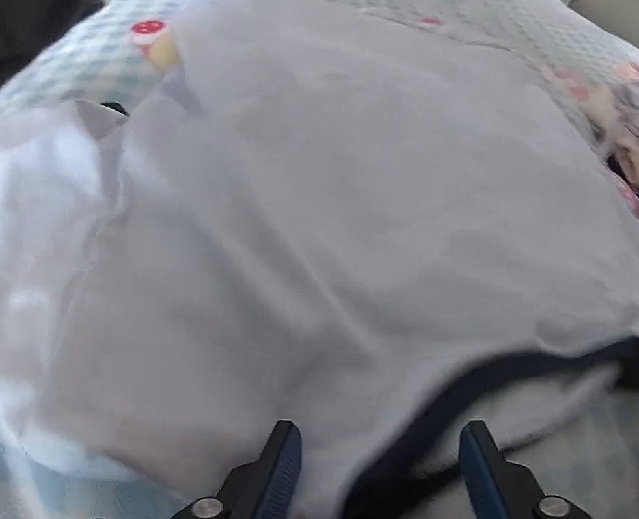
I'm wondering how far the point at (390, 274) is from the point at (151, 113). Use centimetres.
Around 15 centimetres.

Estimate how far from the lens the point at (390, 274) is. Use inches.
Around 6 inches.

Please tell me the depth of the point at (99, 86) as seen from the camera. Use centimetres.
Around 20 centimetres.

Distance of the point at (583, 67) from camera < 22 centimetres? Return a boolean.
False

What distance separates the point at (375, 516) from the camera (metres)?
Around 0.11 metres.

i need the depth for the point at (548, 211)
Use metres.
Around 0.22 metres.

